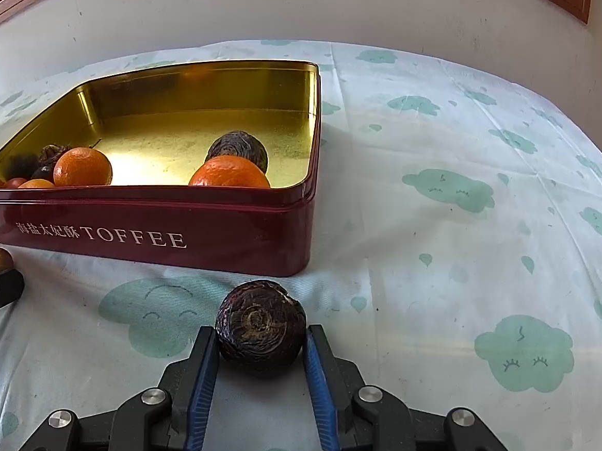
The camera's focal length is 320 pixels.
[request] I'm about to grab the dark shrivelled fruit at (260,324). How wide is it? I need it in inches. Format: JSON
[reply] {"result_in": 1.3}
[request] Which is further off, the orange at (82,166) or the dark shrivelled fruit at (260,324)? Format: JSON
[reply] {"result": "orange"}
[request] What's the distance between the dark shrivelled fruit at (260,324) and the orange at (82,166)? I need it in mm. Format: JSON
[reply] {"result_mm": 151}
